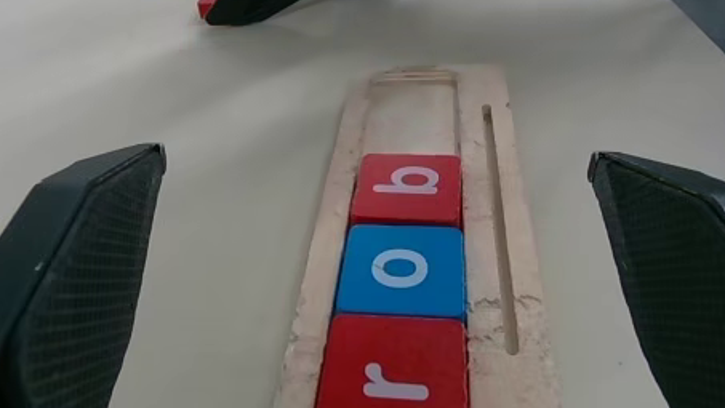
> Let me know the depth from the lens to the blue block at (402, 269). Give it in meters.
0.151 meters
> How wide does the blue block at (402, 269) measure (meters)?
0.029 meters
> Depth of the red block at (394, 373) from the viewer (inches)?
5.0 inches
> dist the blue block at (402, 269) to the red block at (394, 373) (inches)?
1.1 inches
